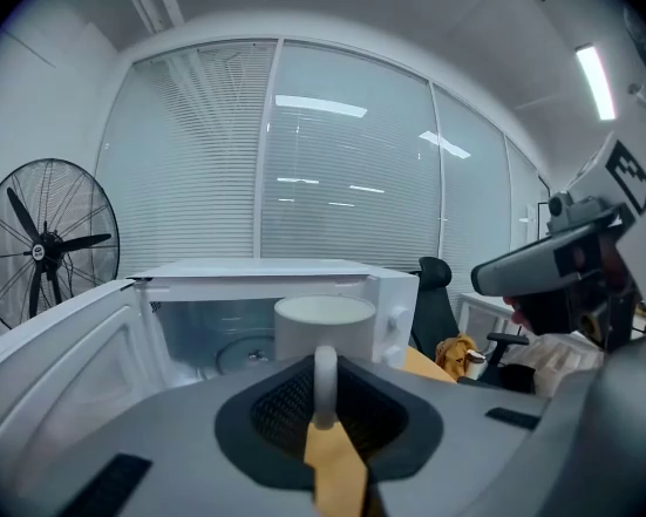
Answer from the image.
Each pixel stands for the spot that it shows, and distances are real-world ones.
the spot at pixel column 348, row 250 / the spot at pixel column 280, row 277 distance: 70.6 cm.
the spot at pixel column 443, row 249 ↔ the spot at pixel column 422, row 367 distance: 93.4 cm.
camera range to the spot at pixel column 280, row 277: 23.3 cm.
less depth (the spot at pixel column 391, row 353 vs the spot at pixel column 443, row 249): The spot at pixel column 391, row 353.
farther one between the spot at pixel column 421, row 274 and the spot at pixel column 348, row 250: The spot at pixel column 348, row 250.
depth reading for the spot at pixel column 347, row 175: 87.5 cm.
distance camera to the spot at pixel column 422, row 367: 38.0 cm.
